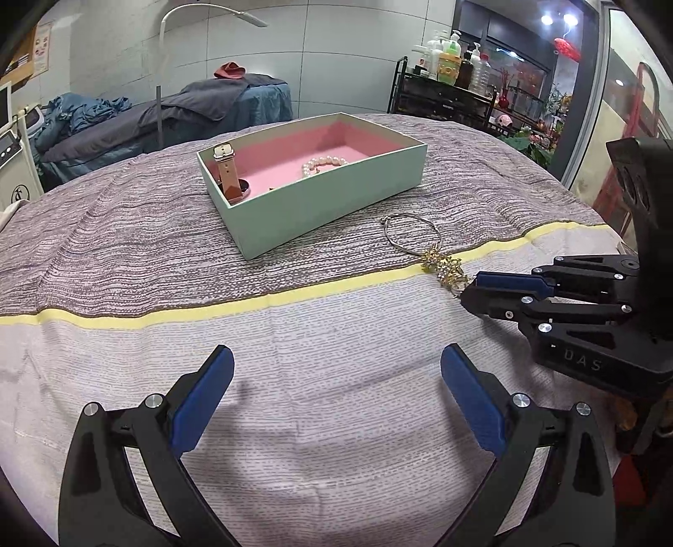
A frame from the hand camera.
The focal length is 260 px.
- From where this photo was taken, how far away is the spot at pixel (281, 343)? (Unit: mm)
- Its depth is about 139 mm.
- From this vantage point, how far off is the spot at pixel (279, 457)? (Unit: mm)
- Close to 92 mm.
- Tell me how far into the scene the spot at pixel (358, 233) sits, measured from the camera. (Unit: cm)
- I'd say 20.7 cm.
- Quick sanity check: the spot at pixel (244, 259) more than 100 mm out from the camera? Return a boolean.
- true
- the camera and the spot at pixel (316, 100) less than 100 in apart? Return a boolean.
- true
